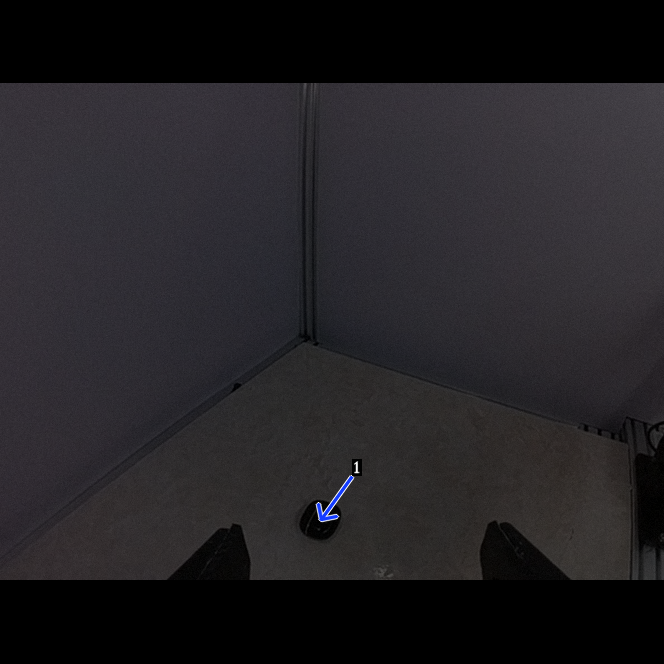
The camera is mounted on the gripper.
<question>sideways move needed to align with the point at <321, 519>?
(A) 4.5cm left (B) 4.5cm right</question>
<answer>A</answer>
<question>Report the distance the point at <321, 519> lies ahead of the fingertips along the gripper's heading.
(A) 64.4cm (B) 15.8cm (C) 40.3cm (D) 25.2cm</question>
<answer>D</answer>
